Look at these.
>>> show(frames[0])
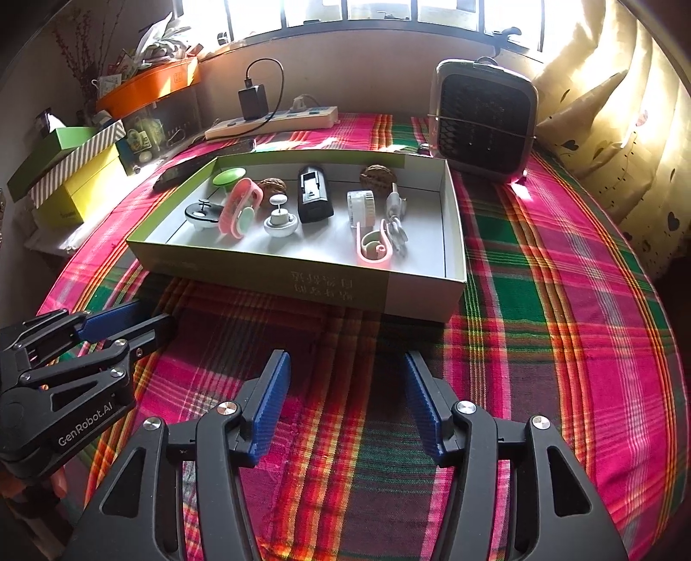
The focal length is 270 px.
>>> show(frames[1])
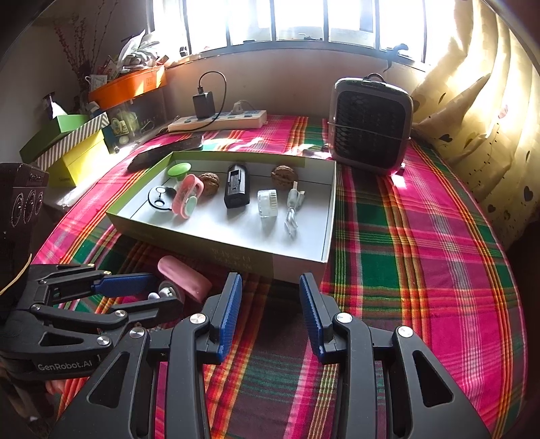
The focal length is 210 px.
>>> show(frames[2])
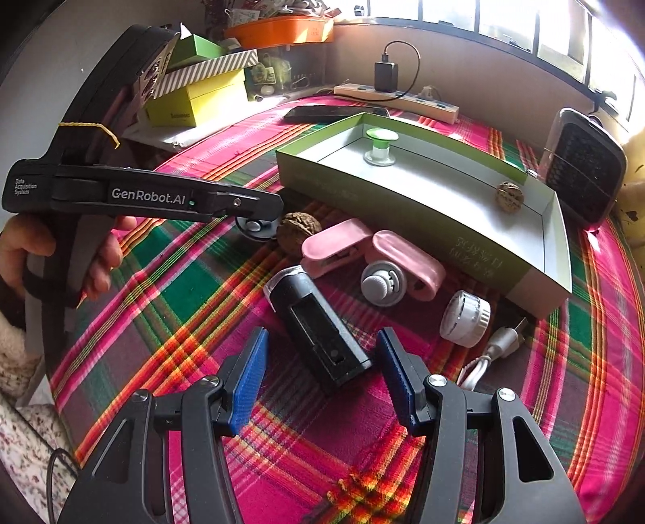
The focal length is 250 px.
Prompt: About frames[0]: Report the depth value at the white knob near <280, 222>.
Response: Around 0.184 metres

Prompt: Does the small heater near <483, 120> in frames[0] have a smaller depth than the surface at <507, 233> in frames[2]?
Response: No

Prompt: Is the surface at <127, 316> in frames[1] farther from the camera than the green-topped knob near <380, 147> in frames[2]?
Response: No

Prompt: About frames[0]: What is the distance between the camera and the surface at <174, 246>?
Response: Around 0.147 metres

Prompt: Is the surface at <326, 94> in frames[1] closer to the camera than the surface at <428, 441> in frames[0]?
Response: No

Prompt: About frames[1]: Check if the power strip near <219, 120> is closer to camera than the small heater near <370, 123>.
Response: No

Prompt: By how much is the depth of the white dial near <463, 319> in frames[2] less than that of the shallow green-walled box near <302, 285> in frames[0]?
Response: 0.038 metres

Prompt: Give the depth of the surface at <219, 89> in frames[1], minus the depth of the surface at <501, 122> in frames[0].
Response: 0.333 metres

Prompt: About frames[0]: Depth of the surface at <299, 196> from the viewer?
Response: Around 0.203 metres

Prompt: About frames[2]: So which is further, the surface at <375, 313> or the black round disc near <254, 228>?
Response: The black round disc near <254, 228>

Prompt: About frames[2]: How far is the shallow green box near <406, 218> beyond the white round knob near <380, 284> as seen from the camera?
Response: Around 0.035 metres

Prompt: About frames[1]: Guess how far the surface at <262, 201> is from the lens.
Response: Around 0.203 metres

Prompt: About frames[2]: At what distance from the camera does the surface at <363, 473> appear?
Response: Around 0.084 metres

